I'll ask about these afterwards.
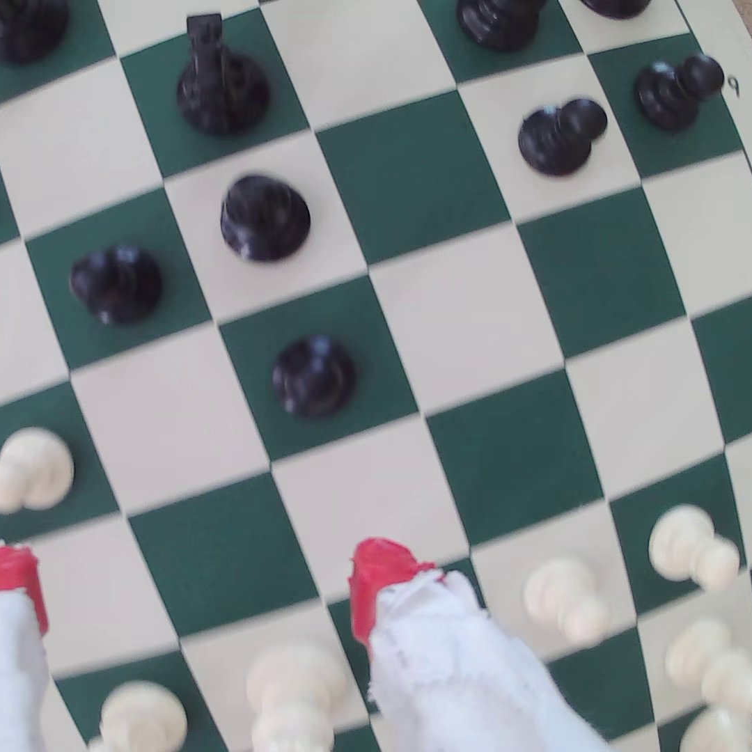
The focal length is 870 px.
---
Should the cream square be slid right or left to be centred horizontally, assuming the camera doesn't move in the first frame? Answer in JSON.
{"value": "right"}
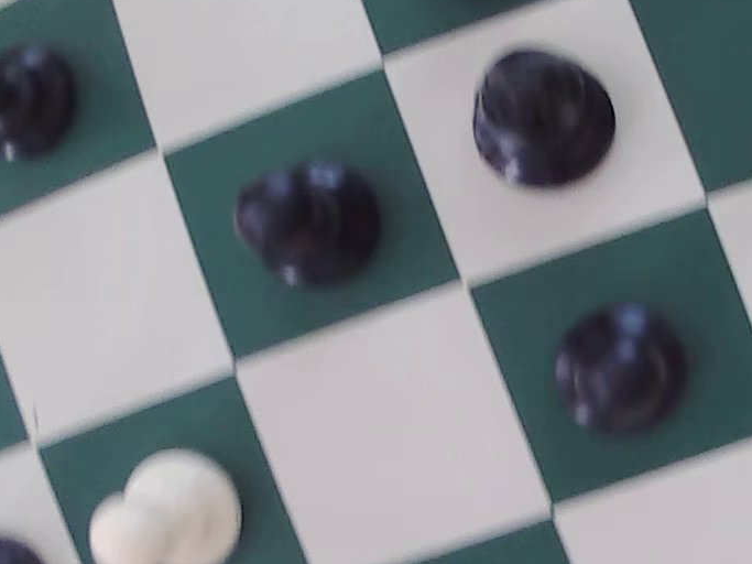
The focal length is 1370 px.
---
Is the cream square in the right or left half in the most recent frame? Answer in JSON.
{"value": "right"}
